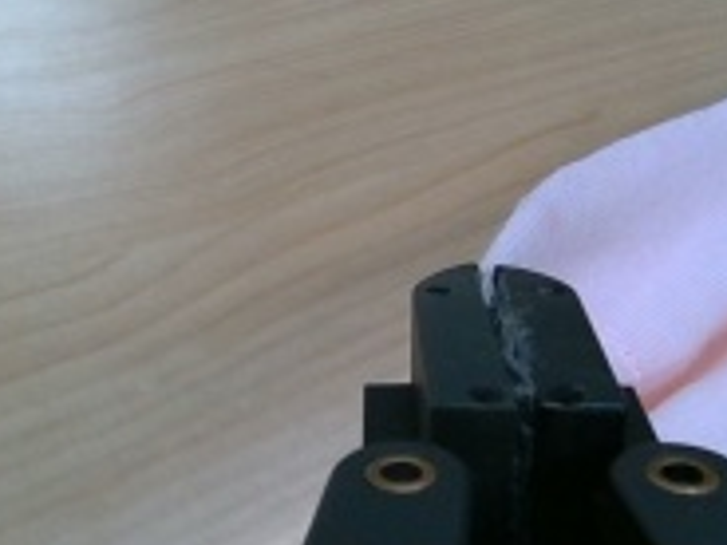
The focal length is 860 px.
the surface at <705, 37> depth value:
32.0 cm
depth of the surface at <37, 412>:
16.9 cm
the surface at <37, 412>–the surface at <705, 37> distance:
27.0 cm
